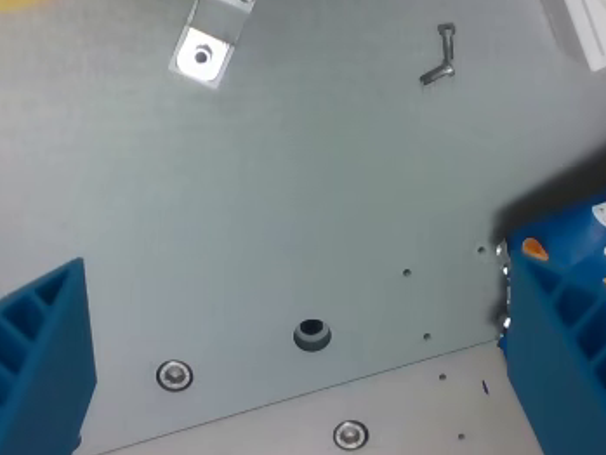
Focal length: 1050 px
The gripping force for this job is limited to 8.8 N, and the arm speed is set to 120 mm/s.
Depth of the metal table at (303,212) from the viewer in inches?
19.1 in

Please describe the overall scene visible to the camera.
The camera looks down on a grey metallic surface with several holes and recessed bolts, between two blue gripper fingers. Small metal screws and a metal piece with a hole lie towards the top, and a shiny blue item with an orange mark is at the right. A seam near the bottom separates the main surface from a lighter panel.

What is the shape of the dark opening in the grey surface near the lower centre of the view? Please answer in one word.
Round

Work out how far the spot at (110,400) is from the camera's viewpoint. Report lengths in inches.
20.5 in

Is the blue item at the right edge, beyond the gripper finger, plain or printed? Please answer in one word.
Printed

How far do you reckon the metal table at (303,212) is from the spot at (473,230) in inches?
3.1 in

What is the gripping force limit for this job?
8.8 N

